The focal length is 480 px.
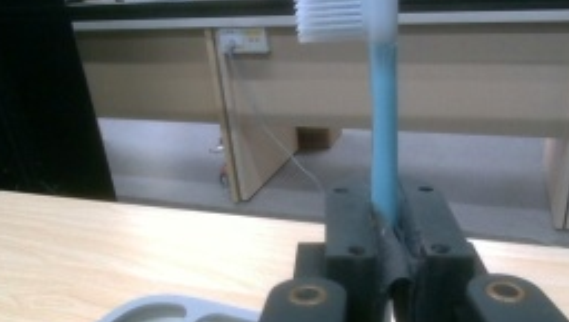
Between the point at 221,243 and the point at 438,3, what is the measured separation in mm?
768

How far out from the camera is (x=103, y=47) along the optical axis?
1.91 m

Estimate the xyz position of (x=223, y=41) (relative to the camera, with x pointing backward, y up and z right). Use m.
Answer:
(-1.698, 0.407, -0.202)

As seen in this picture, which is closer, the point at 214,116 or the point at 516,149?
the point at 214,116

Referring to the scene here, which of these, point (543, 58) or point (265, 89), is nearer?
point (543, 58)

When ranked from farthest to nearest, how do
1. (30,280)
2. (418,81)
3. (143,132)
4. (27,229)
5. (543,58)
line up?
(143,132)
(418,81)
(543,58)
(27,229)
(30,280)

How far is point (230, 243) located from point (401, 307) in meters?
0.40

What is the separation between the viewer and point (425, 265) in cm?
7.4

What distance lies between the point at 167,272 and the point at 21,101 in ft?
4.11

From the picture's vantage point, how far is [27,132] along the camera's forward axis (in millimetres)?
1506

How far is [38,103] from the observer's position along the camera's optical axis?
4.790ft

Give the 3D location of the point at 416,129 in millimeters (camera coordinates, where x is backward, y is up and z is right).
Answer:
(-1616, 106, 453)

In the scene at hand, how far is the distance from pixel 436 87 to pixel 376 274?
154.6 cm

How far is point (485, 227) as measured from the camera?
5.340 ft

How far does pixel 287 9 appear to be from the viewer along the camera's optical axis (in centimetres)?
109.6

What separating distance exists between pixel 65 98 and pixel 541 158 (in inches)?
73.91

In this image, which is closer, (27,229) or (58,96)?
(27,229)

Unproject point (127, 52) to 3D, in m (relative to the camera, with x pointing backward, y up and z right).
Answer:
(-1.880, 0.401, -0.573)

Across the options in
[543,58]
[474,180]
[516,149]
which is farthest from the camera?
[516,149]

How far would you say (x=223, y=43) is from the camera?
5.579 ft

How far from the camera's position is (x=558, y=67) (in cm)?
134.3

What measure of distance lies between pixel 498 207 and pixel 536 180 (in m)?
0.28

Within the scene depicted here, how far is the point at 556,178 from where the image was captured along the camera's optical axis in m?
1.57
